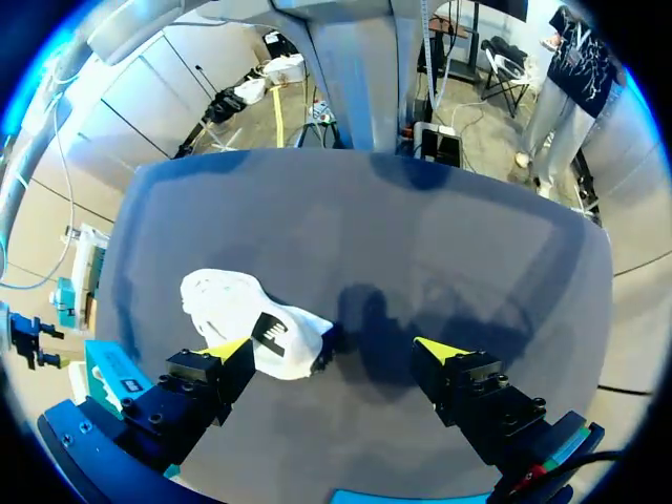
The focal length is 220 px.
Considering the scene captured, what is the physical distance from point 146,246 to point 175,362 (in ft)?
2.065

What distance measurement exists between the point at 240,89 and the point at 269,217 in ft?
7.008

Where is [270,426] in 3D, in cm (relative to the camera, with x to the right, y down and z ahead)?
(-11.3, 30.0, 29.5)

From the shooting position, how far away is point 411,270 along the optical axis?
0.322m

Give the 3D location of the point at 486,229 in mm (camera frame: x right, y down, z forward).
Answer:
(258, -47, 311)

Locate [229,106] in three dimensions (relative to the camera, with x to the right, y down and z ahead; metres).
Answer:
(-1.031, -1.478, 1.634)

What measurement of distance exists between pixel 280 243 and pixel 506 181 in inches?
57.78

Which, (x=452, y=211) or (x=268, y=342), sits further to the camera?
(x=452, y=211)

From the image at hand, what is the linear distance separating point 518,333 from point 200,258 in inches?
24.33

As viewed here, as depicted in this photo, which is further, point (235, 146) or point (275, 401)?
point (235, 146)

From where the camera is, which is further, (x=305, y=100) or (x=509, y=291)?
(x=305, y=100)

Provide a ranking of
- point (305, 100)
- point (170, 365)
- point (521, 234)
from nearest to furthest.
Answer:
point (170, 365)
point (521, 234)
point (305, 100)

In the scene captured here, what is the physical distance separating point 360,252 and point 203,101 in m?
2.470

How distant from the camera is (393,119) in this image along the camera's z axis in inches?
24.98

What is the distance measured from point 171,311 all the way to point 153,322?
0.091 metres

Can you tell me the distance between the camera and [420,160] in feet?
1.199

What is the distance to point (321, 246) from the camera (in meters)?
0.360

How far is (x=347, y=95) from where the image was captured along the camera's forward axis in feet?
1.756

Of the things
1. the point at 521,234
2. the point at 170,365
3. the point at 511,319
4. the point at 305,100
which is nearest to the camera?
the point at 170,365

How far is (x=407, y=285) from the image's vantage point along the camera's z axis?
0.318m

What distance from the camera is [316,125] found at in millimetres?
987

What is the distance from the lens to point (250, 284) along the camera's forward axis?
35.2 cm

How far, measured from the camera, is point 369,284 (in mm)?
330
